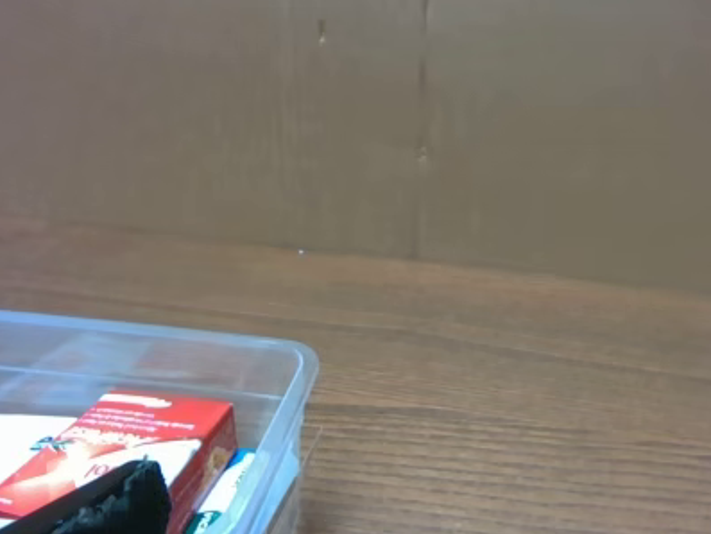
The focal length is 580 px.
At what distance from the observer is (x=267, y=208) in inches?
26.08

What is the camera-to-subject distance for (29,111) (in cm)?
69.6

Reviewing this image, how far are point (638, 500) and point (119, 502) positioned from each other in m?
0.322

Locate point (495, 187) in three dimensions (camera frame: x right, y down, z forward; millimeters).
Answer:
(143, -81, 580)

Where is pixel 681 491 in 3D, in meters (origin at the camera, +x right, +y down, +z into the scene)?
(0.196, 0.136, 0.322)

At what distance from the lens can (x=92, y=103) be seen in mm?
668

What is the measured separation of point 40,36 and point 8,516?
55.9cm

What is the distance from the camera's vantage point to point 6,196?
0.752 meters

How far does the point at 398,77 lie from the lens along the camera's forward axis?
565 millimetres

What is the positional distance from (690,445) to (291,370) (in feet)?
0.887

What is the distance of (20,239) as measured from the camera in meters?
0.698

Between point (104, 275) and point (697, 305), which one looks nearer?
point (697, 305)

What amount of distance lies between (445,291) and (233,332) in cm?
20.2

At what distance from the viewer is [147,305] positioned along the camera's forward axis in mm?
551

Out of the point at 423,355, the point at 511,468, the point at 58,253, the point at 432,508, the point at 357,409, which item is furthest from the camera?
the point at 58,253

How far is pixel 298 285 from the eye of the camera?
1.915ft

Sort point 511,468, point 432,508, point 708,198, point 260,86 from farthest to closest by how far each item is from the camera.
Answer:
point 260,86, point 708,198, point 511,468, point 432,508

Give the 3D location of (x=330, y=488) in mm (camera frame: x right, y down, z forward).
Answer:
(-14, 129, 339)

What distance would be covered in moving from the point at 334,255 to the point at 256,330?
6.78 inches

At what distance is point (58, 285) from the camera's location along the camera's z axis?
58.8 centimetres

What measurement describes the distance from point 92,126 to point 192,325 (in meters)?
0.301

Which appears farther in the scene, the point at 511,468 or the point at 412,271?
the point at 412,271
